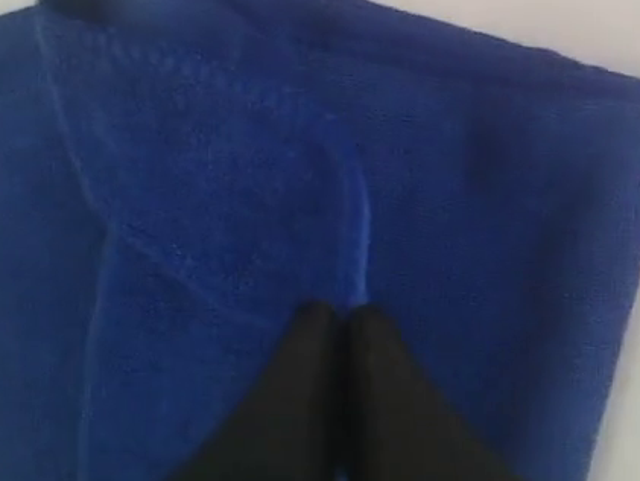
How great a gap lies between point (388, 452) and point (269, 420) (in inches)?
0.54

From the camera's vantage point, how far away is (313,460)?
3.11 inches

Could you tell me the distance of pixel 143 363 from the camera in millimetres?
223

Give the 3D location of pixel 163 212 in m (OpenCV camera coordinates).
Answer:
(-0.045, -0.008, 0.217)

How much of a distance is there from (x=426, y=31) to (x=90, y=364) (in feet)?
0.459

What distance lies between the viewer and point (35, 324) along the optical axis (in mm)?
246

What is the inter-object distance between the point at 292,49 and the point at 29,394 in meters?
0.136

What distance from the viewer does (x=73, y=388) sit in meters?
0.239

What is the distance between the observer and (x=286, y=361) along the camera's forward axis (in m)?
0.097

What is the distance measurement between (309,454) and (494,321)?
13.3 cm

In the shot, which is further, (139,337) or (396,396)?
(139,337)

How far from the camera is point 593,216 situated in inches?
7.66

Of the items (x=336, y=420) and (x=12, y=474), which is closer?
(x=336, y=420)

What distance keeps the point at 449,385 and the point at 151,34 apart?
13.2 centimetres

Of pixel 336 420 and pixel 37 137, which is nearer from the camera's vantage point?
pixel 336 420

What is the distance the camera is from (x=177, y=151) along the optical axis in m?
0.213

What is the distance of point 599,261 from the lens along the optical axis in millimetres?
195

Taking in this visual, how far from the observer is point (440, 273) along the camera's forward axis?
0.679ft

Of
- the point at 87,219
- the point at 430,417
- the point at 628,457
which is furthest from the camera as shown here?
the point at 87,219

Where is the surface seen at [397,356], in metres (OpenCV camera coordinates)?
(0.010, 0.015, 0.099)

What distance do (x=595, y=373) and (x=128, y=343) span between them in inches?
5.11

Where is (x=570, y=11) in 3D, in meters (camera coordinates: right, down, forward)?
(0.069, -0.063, 0.199)

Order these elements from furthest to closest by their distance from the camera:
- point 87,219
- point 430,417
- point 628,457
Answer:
point 87,219
point 628,457
point 430,417
